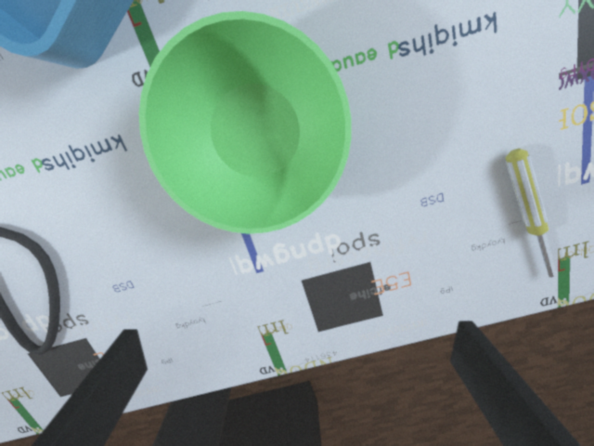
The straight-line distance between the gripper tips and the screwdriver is 18.1 cm.
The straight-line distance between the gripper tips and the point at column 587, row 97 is 22.6 cm.
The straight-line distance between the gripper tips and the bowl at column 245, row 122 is 13.1 cm.
